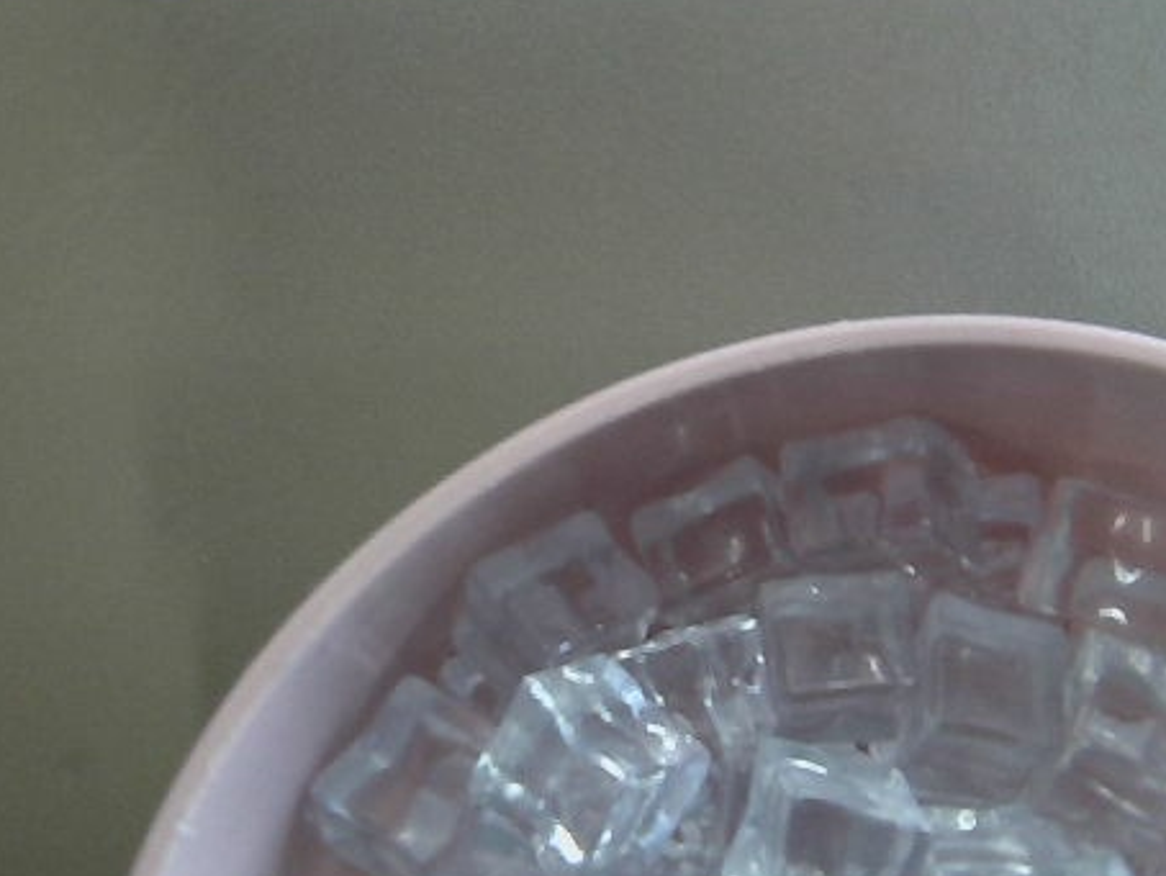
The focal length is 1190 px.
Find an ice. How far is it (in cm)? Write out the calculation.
Position in the image: (992, 664)
Endpoints: (974, 804), (999, 611)
Size in pixels = sqrt((999 - 974)**2 + (804 - 611)**2) = 195 px
Real size ~ 2.9 cm
Depth = focal length * real size / size in pixels = 1190 * 2.9 / 195 = 17.7 cm
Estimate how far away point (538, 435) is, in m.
0.133
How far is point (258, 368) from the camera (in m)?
0.231
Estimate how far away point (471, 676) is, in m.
0.185
